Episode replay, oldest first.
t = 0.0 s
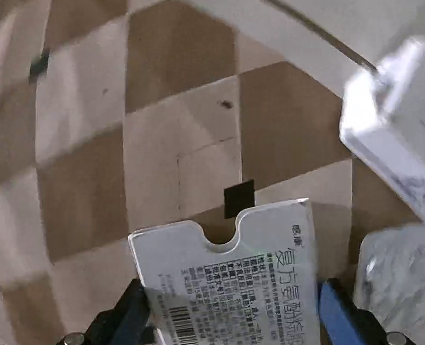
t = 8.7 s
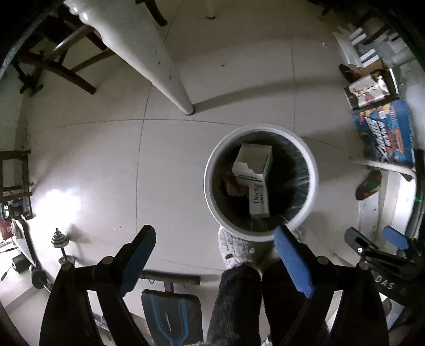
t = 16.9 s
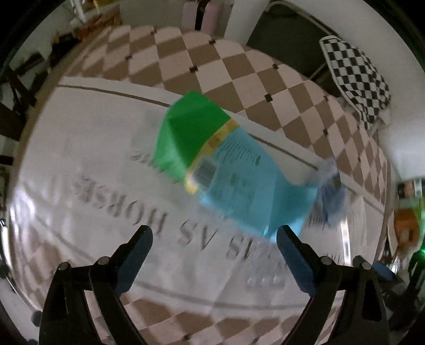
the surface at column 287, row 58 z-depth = 66.5 cm.
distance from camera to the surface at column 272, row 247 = 21.1 cm.
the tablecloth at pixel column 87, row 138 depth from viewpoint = 17.4 cm.
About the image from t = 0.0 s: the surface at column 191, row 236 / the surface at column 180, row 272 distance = 1.5 cm.
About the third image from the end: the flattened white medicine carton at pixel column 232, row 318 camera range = 10.0 cm.
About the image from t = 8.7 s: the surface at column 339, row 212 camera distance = 59.0 cm.
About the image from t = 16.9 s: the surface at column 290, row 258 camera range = 8.8 cm.
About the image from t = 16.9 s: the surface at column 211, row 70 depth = 22.2 cm.
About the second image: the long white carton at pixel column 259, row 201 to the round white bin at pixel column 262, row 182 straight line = 5.0 cm.
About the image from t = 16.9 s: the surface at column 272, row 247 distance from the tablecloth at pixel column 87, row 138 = 30.8 cm.
